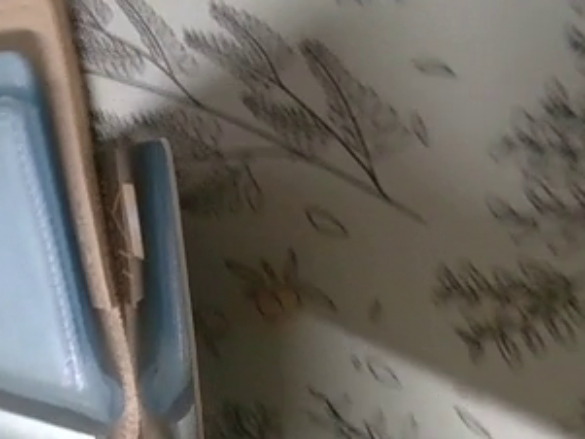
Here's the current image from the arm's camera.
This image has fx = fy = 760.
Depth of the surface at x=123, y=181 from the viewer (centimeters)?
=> About 12.4 cm.
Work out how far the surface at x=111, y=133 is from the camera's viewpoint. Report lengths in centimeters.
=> About 12.8 cm.
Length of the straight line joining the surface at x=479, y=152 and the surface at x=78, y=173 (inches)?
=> About 2.6 in.
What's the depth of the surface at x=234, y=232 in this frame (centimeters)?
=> About 12.0 cm.
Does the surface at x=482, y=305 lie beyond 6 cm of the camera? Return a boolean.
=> True
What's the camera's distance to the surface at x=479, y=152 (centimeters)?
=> About 9.6 cm.
